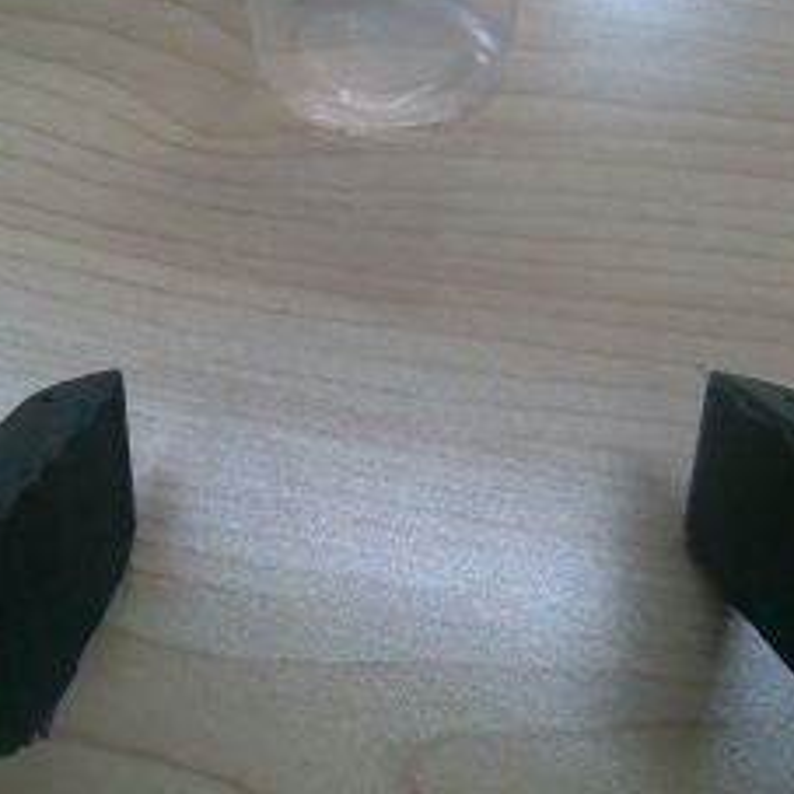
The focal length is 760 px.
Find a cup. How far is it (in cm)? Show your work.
Position in the image: (379, 26)
Opposite edges: (257, 43), (508, 43)
Apparent span = 508 − 257 = 251 px
Real span ≈ 5.1 cm
Distance = focal length × real span ÷ apparent span = 760 × 5.1 ÷ 251 = 15.4 cm
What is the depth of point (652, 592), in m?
0.102
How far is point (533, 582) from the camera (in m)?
0.102
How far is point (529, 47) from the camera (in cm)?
15.3
